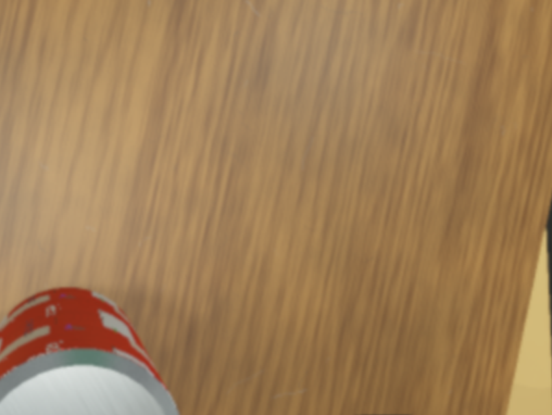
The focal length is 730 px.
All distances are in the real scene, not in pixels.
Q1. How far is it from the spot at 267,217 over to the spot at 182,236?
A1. 4.3 cm

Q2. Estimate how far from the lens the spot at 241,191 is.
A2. 34.8 cm

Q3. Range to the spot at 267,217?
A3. 35.3 cm

